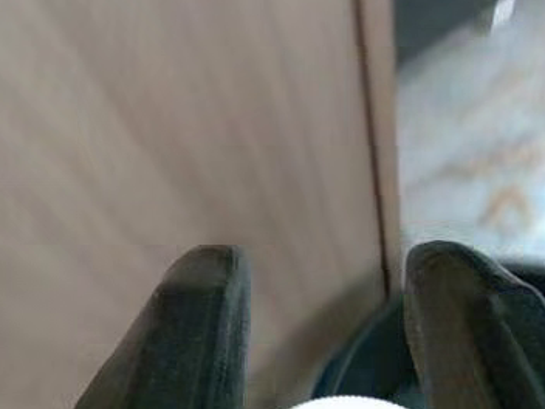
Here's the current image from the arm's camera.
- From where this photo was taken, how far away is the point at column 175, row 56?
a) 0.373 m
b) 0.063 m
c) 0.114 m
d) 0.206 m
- d)
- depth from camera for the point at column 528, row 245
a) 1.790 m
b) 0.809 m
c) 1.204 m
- b)
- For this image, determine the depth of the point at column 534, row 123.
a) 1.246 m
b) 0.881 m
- b)
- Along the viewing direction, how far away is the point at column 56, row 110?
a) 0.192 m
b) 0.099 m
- a)
